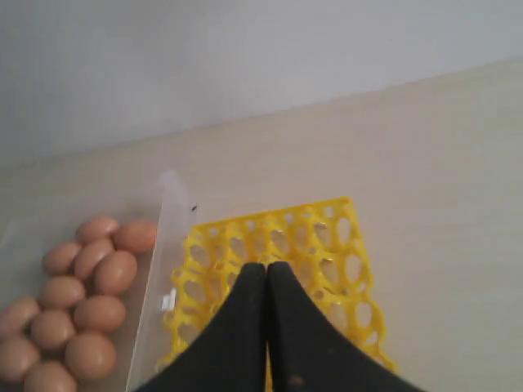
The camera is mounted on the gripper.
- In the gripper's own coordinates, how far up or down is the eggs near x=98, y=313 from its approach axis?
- Seen from the wrist camera, the eggs near x=98, y=313 sits off the gripper axis vertically, at 7.9 inches down.
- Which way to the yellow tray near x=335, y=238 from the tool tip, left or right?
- With the gripper as reference, the yellow tray near x=335, y=238 sits to the right.
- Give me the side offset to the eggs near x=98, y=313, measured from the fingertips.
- In the left-right direction, the eggs near x=98, y=313 is displaced from the claw by 6.5 inches to the left.
